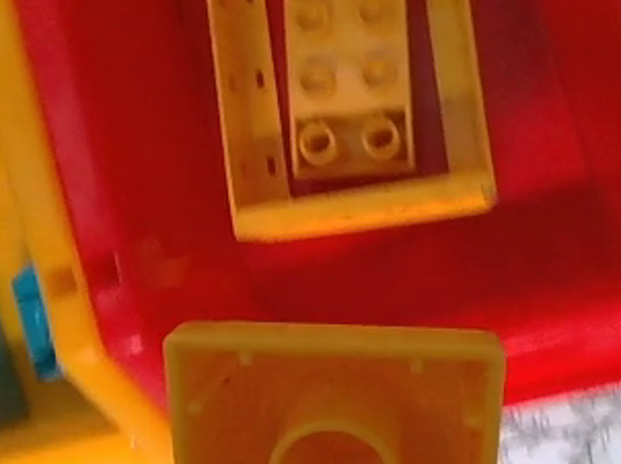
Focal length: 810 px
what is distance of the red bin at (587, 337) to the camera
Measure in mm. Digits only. 173
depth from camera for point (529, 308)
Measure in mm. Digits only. 180
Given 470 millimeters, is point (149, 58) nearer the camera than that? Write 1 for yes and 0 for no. 1
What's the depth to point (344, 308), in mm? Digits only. 224
